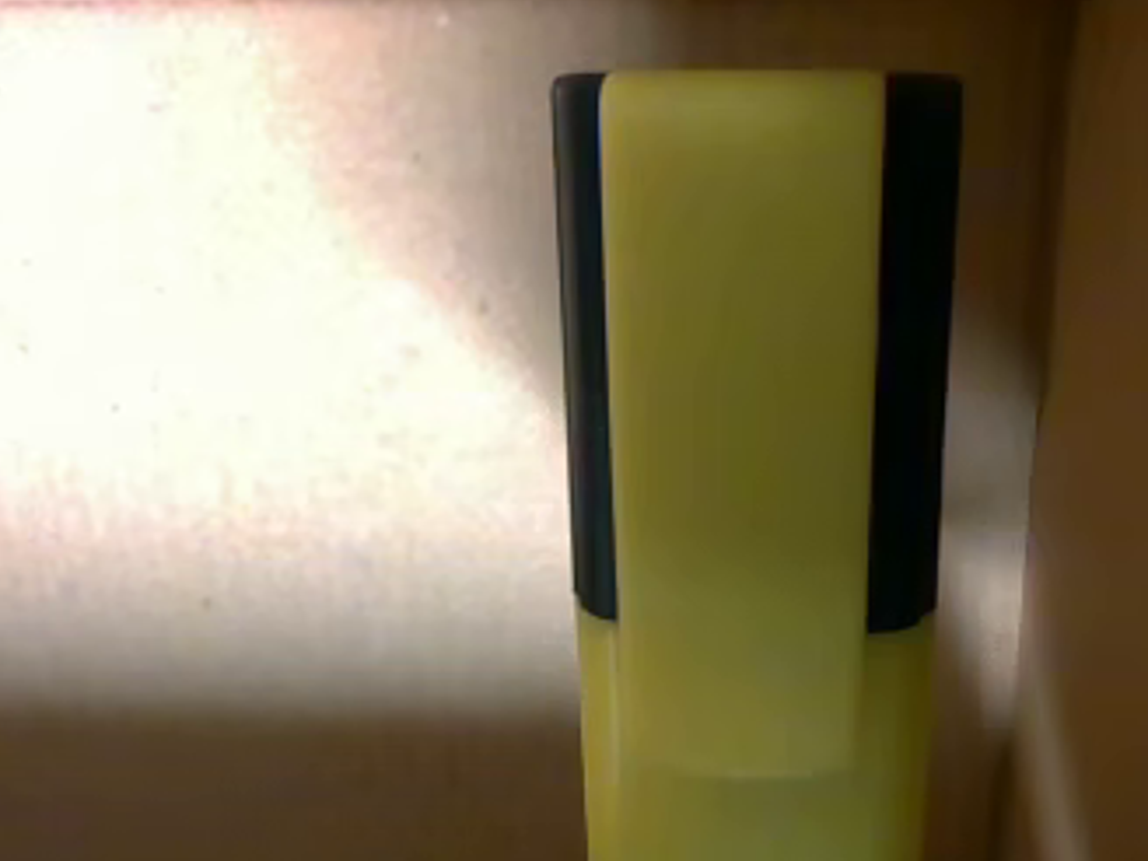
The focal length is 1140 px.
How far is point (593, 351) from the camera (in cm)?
7.0
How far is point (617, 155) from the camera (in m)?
0.066
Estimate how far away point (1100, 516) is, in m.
0.110
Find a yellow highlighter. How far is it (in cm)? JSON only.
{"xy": [726, 544], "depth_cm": 7.2}
